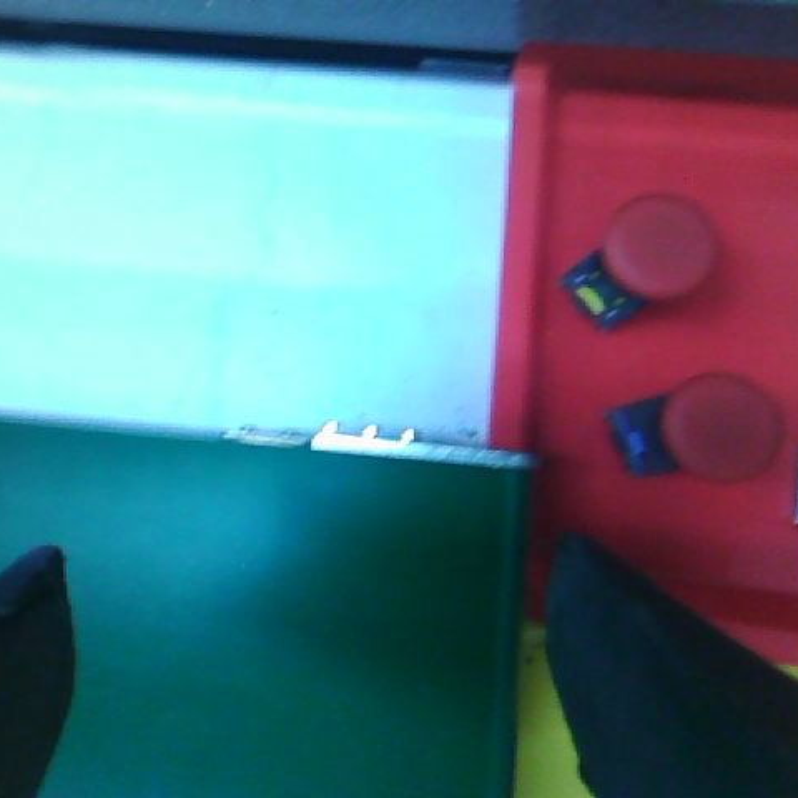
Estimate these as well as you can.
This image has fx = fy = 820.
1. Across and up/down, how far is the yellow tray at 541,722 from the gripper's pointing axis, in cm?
right by 9.3 centimetres, down by 18.2 centimetres
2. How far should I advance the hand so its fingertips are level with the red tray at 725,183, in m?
about 0.265 metres
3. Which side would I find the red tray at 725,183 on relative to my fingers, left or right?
right
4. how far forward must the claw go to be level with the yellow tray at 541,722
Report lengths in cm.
about 17.3 centimetres
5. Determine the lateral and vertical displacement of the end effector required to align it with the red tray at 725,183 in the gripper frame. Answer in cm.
right by 17.5 centimetres, up by 2.5 centimetres
